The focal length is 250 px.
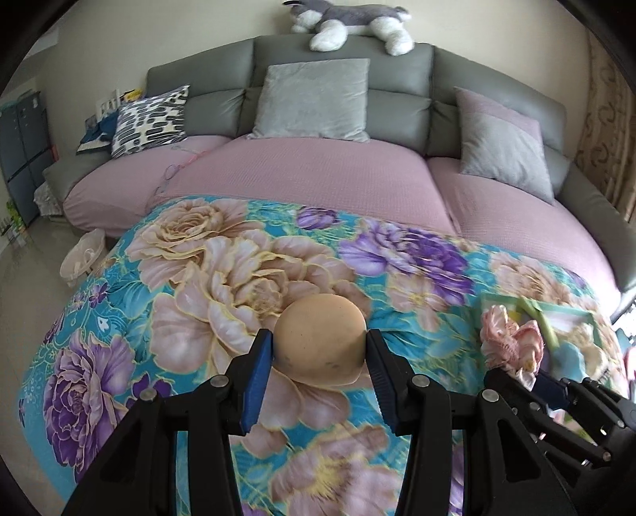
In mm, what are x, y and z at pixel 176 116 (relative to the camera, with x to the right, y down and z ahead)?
(-646, -722, 815)

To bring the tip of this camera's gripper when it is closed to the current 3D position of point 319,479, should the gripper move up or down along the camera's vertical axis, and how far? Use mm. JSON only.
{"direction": "down", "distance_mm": 142}

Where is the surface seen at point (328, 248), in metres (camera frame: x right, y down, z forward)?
(0.017, -0.036, 0.347)

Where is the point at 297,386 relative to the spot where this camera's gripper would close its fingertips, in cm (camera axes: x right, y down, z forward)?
(-1.9, 7.3, 8.5)

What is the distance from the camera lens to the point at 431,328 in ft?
0.850

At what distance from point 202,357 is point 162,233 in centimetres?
24.9

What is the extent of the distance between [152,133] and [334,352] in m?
1.164

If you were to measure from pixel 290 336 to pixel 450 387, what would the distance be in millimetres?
202

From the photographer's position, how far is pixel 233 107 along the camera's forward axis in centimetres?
85.9

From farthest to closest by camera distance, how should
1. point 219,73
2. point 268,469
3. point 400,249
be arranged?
point 219,73, point 400,249, point 268,469

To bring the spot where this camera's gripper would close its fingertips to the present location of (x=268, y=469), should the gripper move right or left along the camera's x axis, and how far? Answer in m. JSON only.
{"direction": "left", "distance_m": 0.041}

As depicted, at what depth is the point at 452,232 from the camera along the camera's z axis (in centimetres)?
45.0

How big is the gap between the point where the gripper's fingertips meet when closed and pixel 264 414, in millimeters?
126

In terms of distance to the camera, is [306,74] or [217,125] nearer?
[306,74]

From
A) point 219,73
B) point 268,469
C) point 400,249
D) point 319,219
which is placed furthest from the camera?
point 219,73

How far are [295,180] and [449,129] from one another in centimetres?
69.3

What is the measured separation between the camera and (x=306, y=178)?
1.656 feet

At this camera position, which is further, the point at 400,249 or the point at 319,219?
the point at 319,219

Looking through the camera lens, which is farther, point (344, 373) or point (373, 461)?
point (373, 461)

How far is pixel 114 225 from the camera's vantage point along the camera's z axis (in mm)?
617

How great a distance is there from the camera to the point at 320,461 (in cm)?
16.7

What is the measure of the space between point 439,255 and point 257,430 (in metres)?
0.335

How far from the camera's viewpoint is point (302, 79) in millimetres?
669

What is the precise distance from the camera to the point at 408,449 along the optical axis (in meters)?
0.169

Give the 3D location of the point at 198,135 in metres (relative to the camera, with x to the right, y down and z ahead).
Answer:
(-0.550, -0.641, 0.907)

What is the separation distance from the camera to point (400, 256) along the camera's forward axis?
0.340 metres

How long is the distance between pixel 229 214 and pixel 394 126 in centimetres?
71.9
